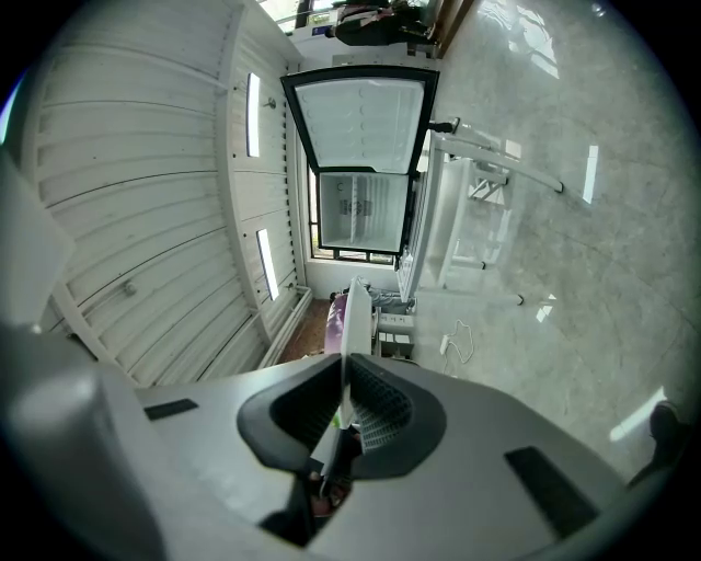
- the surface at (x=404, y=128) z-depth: 43.6 centimetres
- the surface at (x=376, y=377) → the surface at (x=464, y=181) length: 88.0 centimetres
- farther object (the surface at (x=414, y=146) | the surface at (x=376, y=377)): the surface at (x=414, y=146)
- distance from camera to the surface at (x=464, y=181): 60.2 centimetres
